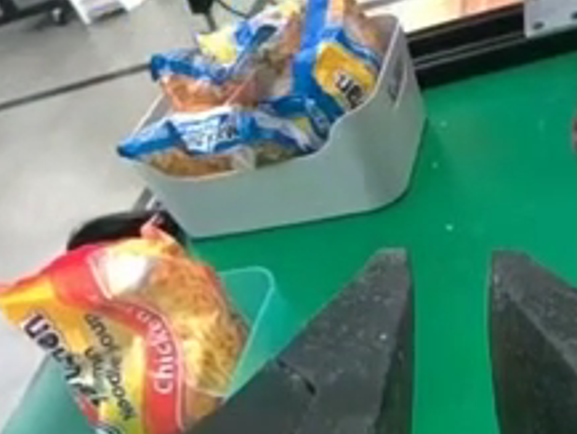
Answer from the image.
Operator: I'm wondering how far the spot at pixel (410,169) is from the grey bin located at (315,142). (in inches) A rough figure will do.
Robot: 3 inches
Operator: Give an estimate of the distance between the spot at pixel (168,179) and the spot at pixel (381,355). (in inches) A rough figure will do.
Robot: 21 inches
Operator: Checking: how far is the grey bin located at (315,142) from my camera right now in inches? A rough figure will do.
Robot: 21 inches
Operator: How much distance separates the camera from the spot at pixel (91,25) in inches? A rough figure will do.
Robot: 163 inches
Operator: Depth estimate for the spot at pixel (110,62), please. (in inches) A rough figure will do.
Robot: 144 inches
